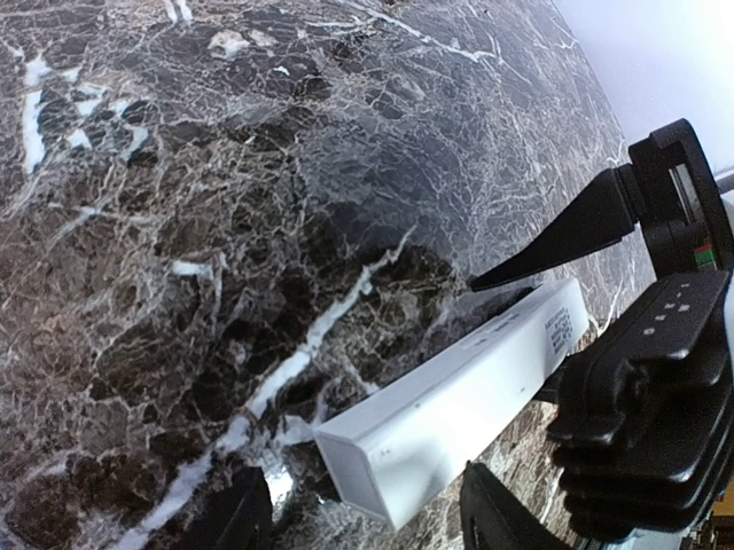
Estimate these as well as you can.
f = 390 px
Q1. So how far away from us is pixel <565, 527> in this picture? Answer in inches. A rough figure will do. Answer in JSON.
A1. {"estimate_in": 7}

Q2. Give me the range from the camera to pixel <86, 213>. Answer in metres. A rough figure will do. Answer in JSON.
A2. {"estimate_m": 0.08}

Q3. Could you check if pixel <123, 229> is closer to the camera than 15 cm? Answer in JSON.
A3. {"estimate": true}

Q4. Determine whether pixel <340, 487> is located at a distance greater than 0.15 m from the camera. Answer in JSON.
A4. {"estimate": false}

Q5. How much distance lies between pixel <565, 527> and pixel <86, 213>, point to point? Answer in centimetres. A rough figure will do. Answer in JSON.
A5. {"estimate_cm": 28}

